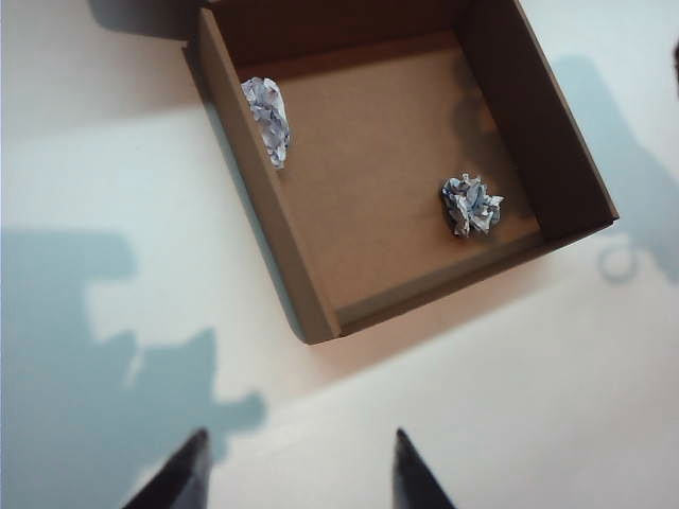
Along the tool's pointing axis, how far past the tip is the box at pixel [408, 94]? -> 30.4cm
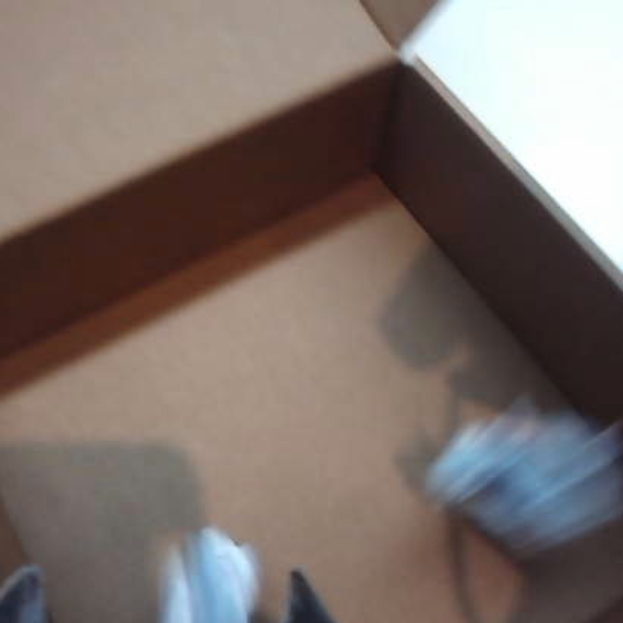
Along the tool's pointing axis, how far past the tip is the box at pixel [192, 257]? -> 19.6cm
